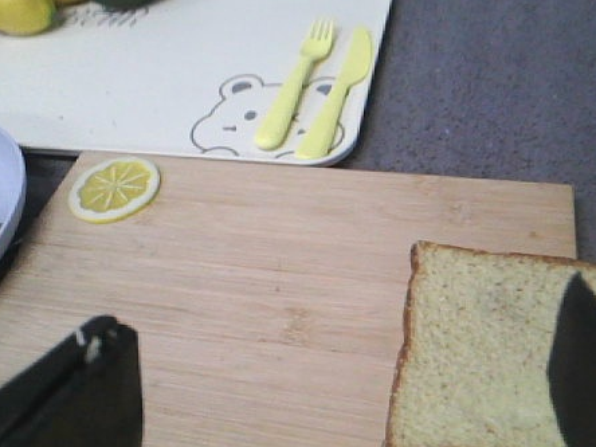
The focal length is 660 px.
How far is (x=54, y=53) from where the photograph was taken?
586 millimetres

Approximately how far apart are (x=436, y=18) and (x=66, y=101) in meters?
0.314

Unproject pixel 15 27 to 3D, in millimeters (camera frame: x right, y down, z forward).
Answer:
(-253, -176, 599)

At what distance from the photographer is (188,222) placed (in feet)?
1.358

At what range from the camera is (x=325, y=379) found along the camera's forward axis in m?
0.336

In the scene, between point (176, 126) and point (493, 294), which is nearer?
point (493, 294)

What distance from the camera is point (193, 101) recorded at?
1.683 ft

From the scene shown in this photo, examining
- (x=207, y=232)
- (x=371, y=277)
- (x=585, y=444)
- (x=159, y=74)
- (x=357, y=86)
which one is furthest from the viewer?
(x=159, y=74)

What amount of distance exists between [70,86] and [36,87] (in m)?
0.030

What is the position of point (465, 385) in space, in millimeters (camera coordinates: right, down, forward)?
(77, 75, 310)

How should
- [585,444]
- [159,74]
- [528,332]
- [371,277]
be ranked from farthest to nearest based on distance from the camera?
[159,74] > [371,277] > [528,332] > [585,444]

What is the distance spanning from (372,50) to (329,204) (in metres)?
0.175

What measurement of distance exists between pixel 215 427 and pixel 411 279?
0.121m

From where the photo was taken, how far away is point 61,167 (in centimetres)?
48.9

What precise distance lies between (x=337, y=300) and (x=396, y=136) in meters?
0.150

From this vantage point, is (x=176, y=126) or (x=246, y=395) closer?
(x=246, y=395)

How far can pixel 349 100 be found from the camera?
48.5 cm

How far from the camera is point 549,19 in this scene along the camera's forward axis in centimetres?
52.7

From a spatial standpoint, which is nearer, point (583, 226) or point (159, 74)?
point (583, 226)

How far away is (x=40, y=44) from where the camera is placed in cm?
60.0

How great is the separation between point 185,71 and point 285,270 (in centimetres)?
23.8

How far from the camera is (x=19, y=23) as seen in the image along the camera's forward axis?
23.44 inches

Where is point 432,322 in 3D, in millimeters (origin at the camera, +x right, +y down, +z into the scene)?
(67, 49, 331)
